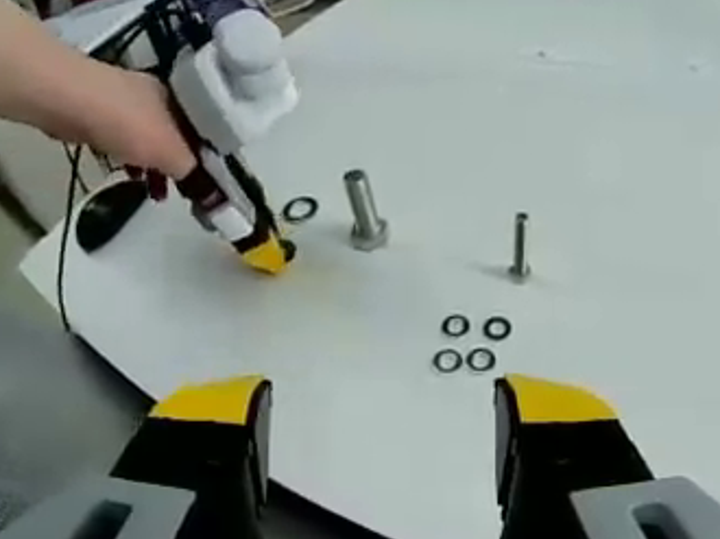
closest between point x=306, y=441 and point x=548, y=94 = point x=306, y=441
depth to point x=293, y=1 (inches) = 85.2
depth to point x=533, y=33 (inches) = 23.7
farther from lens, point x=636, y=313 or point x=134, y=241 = point x=134, y=241
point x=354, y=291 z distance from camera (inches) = 14.0
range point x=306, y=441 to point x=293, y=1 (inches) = 96.8
